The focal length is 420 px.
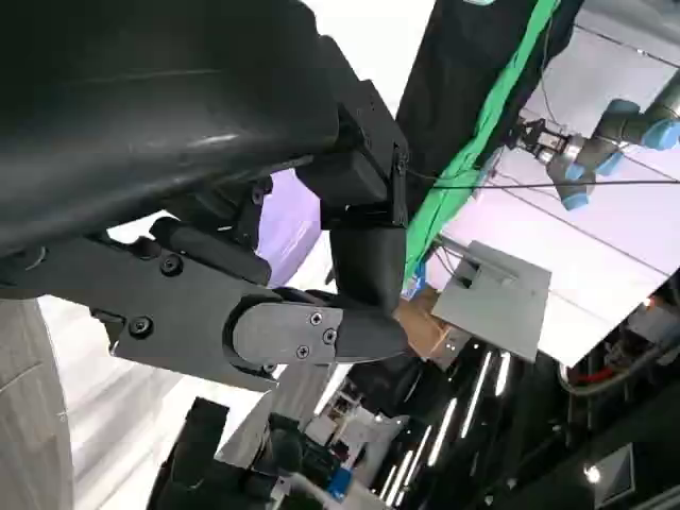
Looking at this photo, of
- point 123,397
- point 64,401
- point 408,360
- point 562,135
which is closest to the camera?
point 64,401

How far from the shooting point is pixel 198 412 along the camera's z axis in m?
0.29

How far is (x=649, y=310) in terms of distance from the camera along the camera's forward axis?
3.92 metres

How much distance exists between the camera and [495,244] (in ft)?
7.73

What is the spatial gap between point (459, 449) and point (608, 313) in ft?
14.77

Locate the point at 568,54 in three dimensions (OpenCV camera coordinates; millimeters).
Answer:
(1033, -939, 1915)

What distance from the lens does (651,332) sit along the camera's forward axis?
13.046 ft

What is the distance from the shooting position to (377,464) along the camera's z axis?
670.4 centimetres

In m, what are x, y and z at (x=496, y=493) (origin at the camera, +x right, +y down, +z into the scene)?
(1.723, 2.716, 4.727)

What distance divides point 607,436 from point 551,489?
2.504ft

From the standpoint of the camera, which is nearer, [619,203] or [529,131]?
[529,131]

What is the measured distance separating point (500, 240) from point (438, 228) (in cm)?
132.1

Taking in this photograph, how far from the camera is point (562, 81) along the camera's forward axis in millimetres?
1961

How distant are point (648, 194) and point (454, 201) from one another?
1330 mm

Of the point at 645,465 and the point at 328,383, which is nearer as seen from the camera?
the point at 328,383

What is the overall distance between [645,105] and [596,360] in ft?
12.04

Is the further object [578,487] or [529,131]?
[578,487]

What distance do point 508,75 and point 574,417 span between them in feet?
15.03

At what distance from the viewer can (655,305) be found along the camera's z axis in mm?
3868

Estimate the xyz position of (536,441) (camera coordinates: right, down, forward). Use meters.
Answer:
(2.214, 2.161, 4.826)

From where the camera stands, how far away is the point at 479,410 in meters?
5.97

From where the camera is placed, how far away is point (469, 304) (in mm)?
1478

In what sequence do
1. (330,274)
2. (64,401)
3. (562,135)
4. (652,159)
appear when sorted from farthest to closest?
(652,159), (562,135), (330,274), (64,401)
